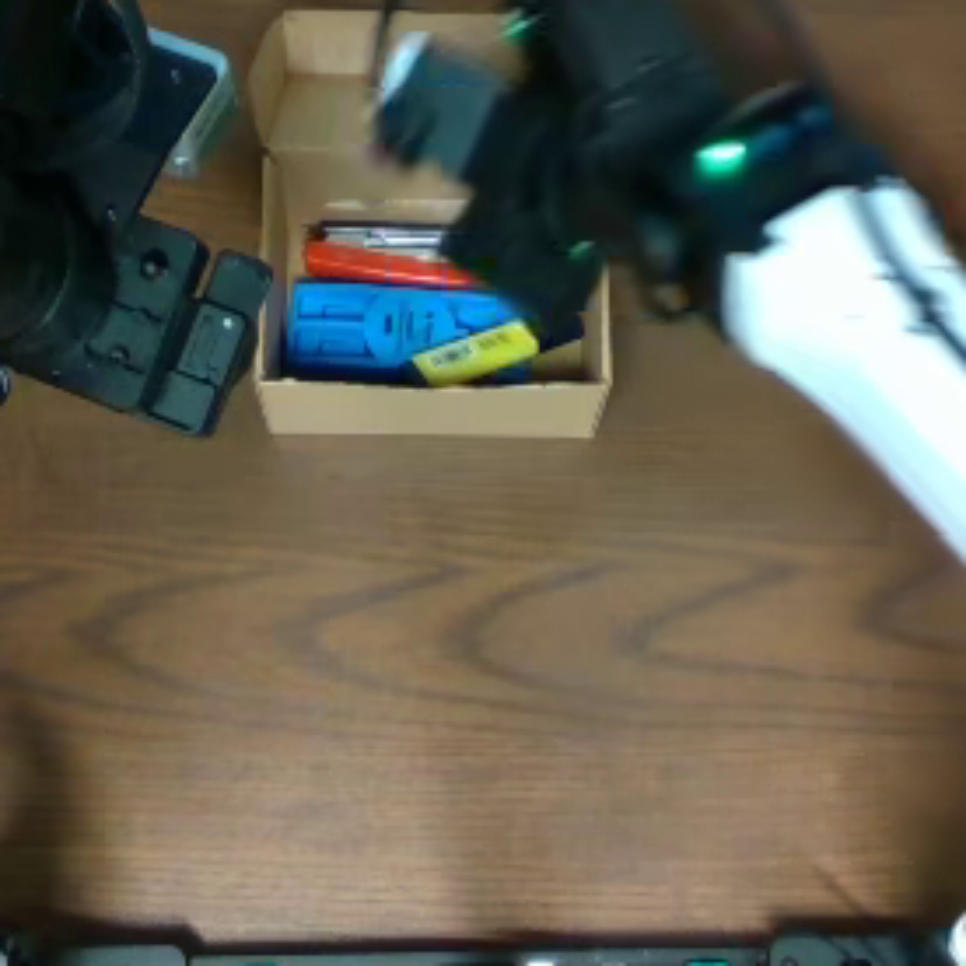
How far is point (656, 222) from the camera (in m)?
0.557
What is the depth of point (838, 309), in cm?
51.4
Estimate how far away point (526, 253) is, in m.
0.716
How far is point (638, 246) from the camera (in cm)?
56.7
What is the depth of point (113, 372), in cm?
53.6
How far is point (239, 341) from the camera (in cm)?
55.2
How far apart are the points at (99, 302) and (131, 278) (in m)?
0.014
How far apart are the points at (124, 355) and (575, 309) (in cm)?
25.6
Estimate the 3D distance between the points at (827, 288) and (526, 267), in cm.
21.8
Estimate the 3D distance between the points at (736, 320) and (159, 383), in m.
0.203
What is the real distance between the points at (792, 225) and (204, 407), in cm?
20.8
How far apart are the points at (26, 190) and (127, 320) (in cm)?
6.5
